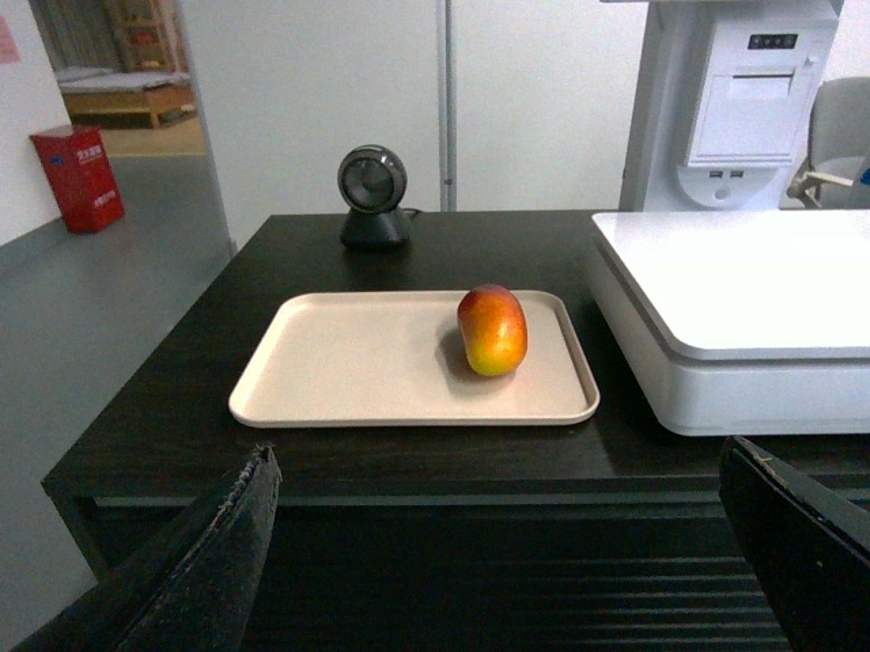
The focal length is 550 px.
Query: For a two-finger grasp, how wide is the mango? Answer in mm. No need to be exact.
Result: 56 mm
Query: how far apart the tray near [355, 359] and the mango near [491, 318]
Answer in mm. No need to be exact.
Result: 136 mm
